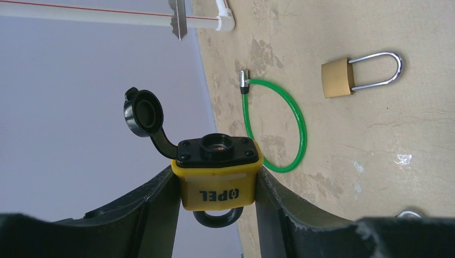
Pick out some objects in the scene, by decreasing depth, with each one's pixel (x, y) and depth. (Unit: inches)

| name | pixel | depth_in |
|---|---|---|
| white pipe | [120, 20] | 17.1 |
| brass padlock | [337, 80] | 14.1 |

